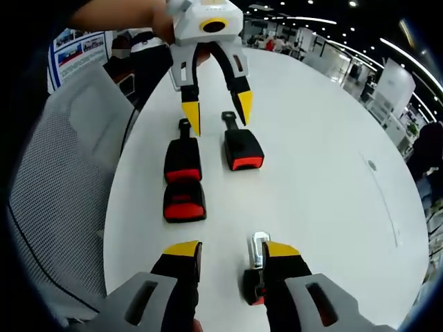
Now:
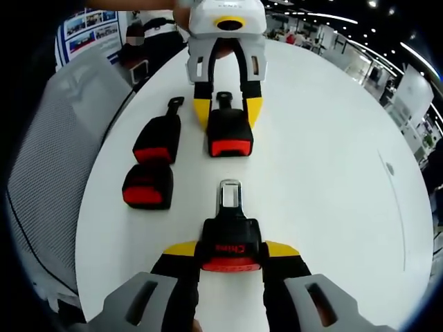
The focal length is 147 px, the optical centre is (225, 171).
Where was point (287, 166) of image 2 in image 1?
[289, 173]
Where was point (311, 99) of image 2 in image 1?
[300, 111]
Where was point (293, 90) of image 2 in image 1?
[284, 103]
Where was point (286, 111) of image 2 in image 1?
[281, 125]
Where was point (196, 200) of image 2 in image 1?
[226, 209]
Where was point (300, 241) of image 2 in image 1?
[307, 228]
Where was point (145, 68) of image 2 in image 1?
[132, 82]
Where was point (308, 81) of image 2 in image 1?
[295, 91]
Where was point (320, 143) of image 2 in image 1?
[312, 151]
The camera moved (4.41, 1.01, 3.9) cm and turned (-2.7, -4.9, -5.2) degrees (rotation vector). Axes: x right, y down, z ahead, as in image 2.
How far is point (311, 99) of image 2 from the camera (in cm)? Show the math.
Match in image 1: (300, 111)
Lens distortion: too large to triangulate
Estimated depth ~ 28.3 cm
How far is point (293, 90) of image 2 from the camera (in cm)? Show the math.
Match in image 1: (284, 103)
Lens distortion: too large to triangulate
Estimated depth ~ 29.9 cm
